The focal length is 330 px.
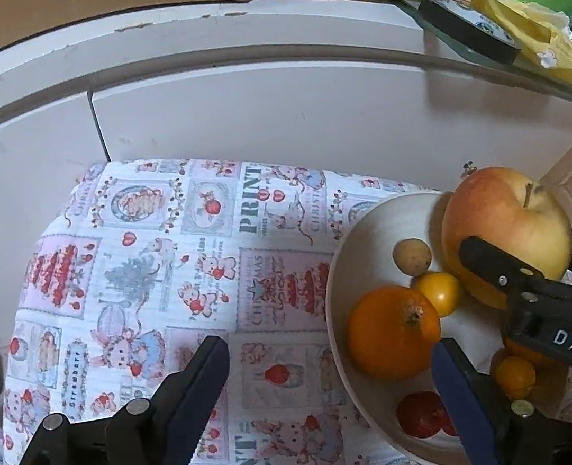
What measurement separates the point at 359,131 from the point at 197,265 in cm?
19.9

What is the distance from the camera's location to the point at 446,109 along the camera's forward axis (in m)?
0.304

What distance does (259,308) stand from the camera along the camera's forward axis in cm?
18.1

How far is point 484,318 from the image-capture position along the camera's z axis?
0.192 metres

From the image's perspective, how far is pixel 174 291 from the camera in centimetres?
17.8

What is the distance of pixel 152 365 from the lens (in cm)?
15.4

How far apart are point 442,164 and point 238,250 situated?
0.333 meters

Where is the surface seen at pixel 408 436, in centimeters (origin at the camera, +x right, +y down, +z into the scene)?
(6.3, 10.8, 13.9)

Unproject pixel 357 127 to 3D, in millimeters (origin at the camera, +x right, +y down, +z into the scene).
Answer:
(65, -100, 292)

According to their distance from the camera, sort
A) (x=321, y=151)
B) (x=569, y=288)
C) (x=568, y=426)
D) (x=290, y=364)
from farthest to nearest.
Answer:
1. (x=321, y=151)
2. (x=290, y=364)
3. (x=569, y=288)
4. (x=568, y=426)

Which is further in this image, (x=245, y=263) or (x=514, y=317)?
(x=245, y=263)

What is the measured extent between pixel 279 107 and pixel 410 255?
0.149 m

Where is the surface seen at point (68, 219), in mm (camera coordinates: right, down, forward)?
(-149, -11, 186)

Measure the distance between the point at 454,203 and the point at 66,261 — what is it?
0.244 meters

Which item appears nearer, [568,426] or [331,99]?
[568,426]

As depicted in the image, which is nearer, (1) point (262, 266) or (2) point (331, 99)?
(1) point (262, 266)

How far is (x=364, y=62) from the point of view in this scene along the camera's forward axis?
23.2 cm

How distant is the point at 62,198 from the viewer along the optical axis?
0.736 feet

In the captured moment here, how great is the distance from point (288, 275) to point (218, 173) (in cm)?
8.7

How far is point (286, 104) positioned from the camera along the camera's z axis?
243 millimetres

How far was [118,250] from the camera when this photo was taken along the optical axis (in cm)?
18.4

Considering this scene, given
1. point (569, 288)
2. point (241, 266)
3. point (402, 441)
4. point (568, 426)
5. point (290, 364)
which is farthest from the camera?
point (241, 266)

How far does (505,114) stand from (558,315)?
0.369m
